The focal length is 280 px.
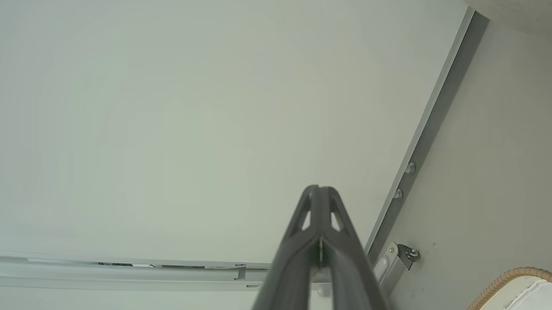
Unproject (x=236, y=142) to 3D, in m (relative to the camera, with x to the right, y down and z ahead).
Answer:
(-0.093, -0.029, 0.704)

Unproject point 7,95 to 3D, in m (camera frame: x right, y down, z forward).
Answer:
(-0.536, -0.120, 0.613)

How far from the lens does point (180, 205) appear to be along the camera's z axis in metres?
0.782

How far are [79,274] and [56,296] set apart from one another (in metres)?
0.068

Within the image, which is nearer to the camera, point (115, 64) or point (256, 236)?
point (115, 64)

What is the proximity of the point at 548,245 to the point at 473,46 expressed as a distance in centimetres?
47.8

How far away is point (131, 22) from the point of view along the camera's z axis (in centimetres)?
56.5

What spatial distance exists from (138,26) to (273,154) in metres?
0.380

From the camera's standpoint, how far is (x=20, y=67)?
1.931 ft

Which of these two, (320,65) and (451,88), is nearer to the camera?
(320,65)

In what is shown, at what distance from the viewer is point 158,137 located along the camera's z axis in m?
0.683

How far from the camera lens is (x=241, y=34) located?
23.24 inches

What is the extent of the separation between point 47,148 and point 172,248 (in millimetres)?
397

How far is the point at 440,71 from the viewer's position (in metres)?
0.627

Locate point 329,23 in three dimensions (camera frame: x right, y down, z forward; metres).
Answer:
(0.110, -0.268, 0.582)

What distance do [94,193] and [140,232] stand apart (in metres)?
0.157

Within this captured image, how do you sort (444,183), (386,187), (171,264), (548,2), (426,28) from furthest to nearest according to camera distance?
(171,264) > (386,187) > (444,183) > (426,28) > (548,2)

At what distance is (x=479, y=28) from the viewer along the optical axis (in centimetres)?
62.2

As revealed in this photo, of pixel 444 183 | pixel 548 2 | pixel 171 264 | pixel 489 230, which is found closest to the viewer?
pixel 548 2

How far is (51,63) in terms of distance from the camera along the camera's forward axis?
58.9cm

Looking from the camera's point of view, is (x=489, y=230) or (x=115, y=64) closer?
(x=489, y=230)

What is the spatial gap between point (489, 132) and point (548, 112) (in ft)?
0.412

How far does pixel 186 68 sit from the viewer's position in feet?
2.012
